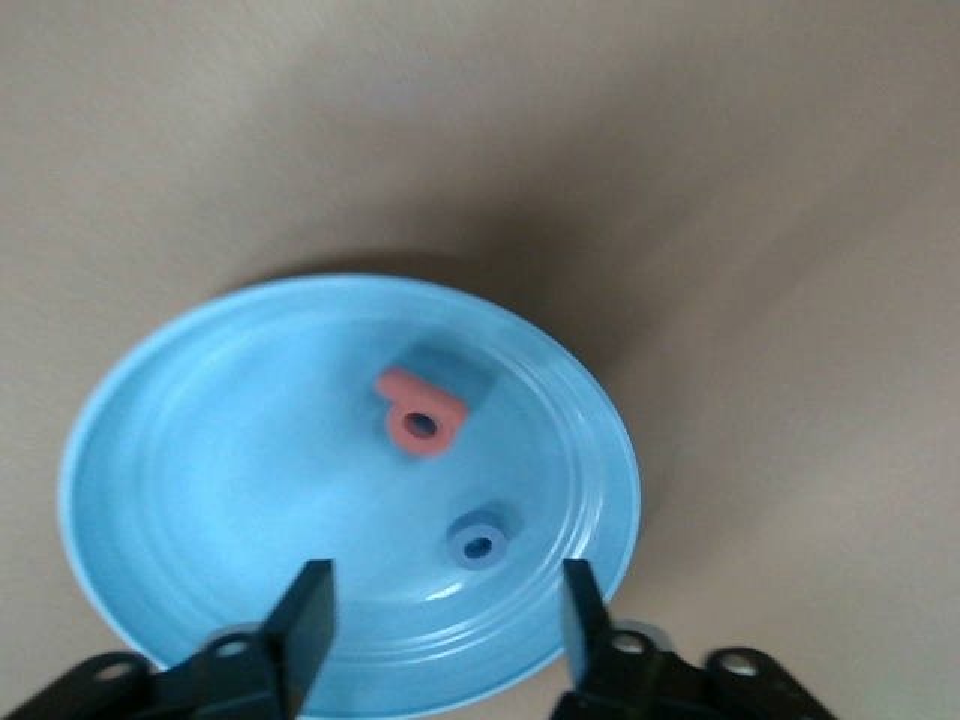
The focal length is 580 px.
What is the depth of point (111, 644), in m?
0.245
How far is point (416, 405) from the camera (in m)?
0.192
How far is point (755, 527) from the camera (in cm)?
25.4
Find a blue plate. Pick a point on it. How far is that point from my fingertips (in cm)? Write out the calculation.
Where the fingertips would meet: pixel (448, 586), depth ≈ 16.4 cm
Blue plate: pixel (182, 450), depth ≈ 20.5 cm
Forward = object depth − fingertip depth = 20.5 − 16.4 = 4.1 cm
Right of the fingertips ≈ -9.7 cm
Down from the fingertips ≈ -3.2 cm
Distance = √(forward² + right² + down²) = √(4.1² + (-9.7)² + (-3.2)²) = 11.0 cm
